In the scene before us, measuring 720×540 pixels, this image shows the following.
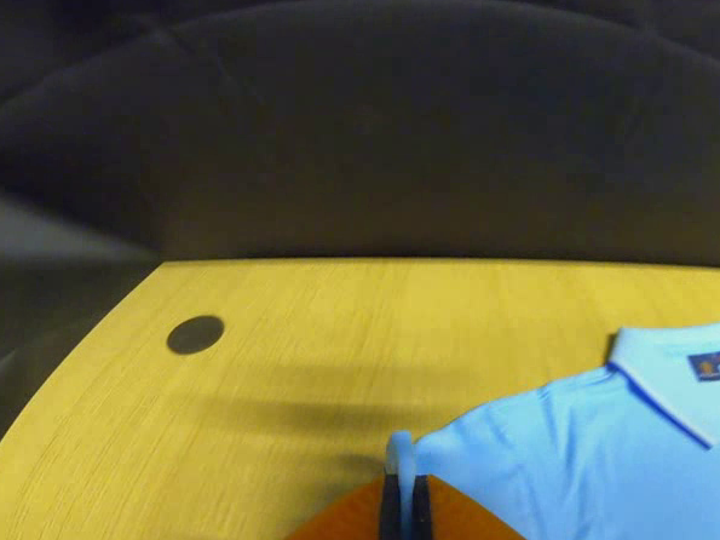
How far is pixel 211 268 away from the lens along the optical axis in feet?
1.307

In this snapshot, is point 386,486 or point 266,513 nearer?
point 386,486

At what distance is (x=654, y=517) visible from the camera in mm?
109

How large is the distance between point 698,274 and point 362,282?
35.8cm

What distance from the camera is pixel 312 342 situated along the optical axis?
27.5 centimetres

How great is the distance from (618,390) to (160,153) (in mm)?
384

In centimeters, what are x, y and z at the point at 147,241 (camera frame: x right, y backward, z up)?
(-22.0, -35.6, 3.8)

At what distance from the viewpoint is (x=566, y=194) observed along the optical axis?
266 millimetres

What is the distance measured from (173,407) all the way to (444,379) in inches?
7.23

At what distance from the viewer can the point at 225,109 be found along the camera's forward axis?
243 mm

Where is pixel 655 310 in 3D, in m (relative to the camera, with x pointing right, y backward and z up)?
(0.248, -0.257, -0.033)

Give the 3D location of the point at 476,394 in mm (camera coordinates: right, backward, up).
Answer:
(69, -214, -84)

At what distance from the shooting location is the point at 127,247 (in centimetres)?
36.1

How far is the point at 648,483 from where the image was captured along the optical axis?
12.9 centimetres

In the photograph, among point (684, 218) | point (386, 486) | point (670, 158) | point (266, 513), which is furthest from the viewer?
point (684, 218)

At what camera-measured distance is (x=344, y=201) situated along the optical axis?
0.995 ft

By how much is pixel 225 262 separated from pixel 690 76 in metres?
0.467

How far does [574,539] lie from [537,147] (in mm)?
273

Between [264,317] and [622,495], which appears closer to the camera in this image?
[622,495]

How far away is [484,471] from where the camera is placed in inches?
6.48

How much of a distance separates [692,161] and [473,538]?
322 millimetres

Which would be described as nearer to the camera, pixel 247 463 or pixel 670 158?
pixel 247 463

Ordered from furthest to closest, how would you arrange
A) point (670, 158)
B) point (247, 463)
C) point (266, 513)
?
point (670, 158)
point (247, 463)
point (266, 513)
